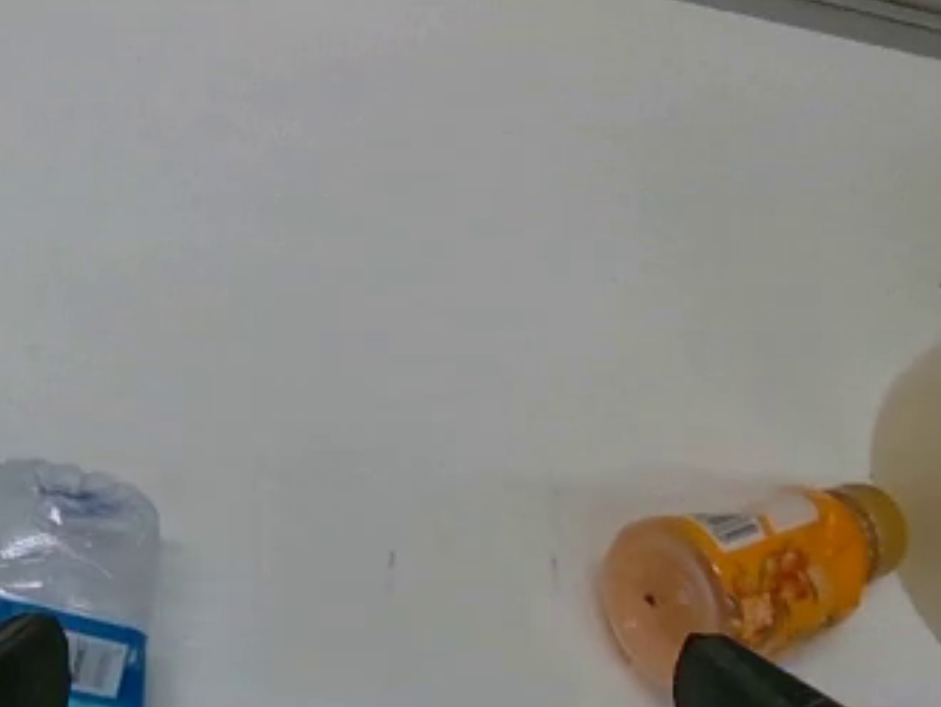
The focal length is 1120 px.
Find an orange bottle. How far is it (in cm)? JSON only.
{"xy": [768, 571], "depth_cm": 37.6}
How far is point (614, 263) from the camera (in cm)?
49.5
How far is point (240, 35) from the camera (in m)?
0.493
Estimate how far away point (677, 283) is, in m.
0.498
